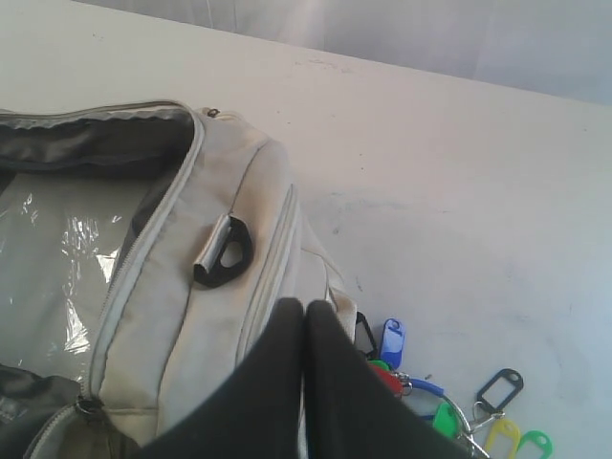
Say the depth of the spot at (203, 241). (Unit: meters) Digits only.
0.29
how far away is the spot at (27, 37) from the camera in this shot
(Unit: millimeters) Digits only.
731
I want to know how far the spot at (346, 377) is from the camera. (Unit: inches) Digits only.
3
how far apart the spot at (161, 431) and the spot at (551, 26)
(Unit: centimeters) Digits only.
66
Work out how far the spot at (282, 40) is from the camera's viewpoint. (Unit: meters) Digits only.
0.76
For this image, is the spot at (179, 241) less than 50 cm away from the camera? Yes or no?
Yes
